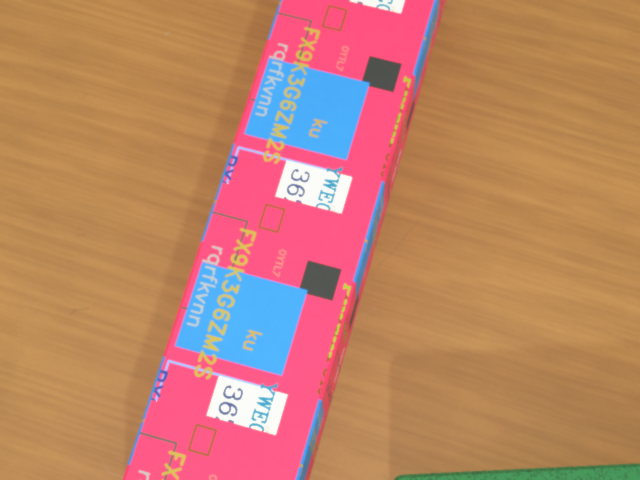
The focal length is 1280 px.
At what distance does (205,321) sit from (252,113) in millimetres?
62

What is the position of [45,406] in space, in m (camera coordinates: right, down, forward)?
(-0.081, 0.049, 0.379)

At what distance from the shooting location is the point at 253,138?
1.196 ft

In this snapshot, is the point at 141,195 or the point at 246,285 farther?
the point at 141,195

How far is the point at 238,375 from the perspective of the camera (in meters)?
0.344

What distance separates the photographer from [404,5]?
0.376 meters

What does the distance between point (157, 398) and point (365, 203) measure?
0.256ft

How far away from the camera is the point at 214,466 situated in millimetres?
337

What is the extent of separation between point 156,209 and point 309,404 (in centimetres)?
9.1

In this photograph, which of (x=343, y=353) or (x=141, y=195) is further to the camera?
(x=141, y=195)

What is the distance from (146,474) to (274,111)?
0.353 ft

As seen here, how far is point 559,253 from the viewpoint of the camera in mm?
388

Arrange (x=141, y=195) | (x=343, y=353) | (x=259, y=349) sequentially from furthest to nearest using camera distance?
(x=141, y=195) → (x=343, y=353) → (x=259, y=349)

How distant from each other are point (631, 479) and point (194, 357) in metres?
0.120

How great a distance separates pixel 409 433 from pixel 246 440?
5.7 cm

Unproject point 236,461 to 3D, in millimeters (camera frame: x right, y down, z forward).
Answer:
(-22, 58, 337)

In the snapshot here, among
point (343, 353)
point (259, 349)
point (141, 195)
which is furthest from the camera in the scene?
point (141, 195)

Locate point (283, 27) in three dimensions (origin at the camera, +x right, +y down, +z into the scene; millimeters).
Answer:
(-11, -62, 375)

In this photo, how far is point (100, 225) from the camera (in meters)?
0.395

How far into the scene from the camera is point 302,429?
33.9 cm

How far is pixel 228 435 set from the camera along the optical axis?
339 mm

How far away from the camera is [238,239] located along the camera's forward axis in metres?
0.355
